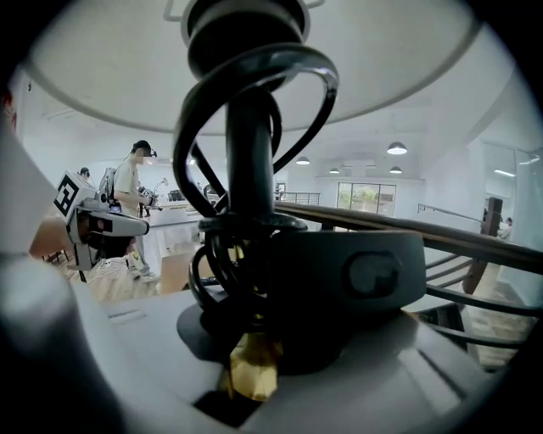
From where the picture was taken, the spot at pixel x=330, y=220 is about 528 mm away.
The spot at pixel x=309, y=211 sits 605 mm from the camera.
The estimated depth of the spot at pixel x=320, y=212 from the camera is 561 mm.
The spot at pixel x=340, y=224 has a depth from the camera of 494 mm.
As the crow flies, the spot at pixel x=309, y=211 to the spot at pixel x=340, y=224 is 162 mm.
